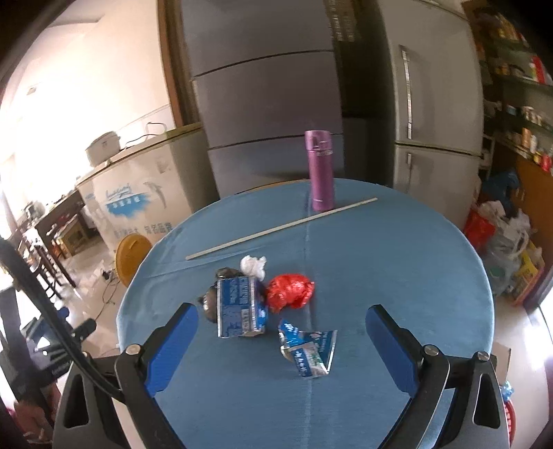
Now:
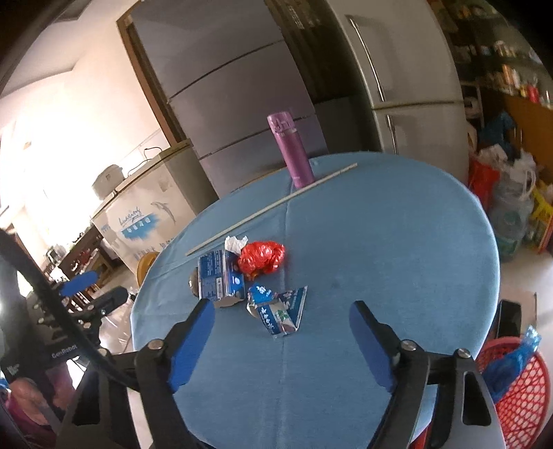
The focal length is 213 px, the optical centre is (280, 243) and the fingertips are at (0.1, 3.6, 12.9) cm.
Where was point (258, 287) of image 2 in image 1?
[286, 325]
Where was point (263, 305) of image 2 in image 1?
[298, 348]
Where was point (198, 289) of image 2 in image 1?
[217, 316]
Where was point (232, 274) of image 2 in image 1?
[258, 306]
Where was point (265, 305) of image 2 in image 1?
[299, 349]
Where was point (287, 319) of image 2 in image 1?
[319, 364]
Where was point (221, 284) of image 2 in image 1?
[248, 317]
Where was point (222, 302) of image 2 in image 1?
[244, 335]
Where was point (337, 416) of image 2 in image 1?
out of view
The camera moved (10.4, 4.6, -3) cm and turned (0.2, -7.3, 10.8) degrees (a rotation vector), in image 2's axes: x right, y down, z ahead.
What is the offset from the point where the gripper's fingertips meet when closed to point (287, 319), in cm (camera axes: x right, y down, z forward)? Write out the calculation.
Same point in image 1: (319, 364)
Lens distortion: too large to triangulate
Depth by eye ≈ 26.8 cm
Right of the camera ≈ 0.9 cm
Down from the camera ≈ 10.0 cm
Offset = (right, down, depth) - fingertips = (0.9, 10.0, 26.8) - (0.1, 3.6, 12.9) = (0.8, 6.4, 13.9) cm
Would the fingertips close on that exact spot? no
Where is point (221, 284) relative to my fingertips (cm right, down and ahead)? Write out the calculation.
Same point in image 1: (248, 317)
Lens distortion: small
With the camera's turn undone = (248, 317) rotated by (-0.2, 7.3, -10.8) degrees = (290, 319)
Shift in x = 290 - 221 = 69 px
Pixels from centre = 290 - 280 = 10 px
Depth = (focal length × move right - pixels from centre × move ahead) / shift = (213 × 10.4 - 10 × (-3)) / 69 = (2215.2 - (-30)) / 69 = 2245.2 / 69 = 32.5 cm
Right of the camera ≈ -9.3 cm
Down from the camera ≈ 6.5 cm
Offset = (right, down, depth) - fingertips = (-9.3, 6.5, 32.5) - (0.1, 3.6, 12.9) = (-9.4, 2.9, 19.6) cm
Would the fingertips close on that exact spot? no
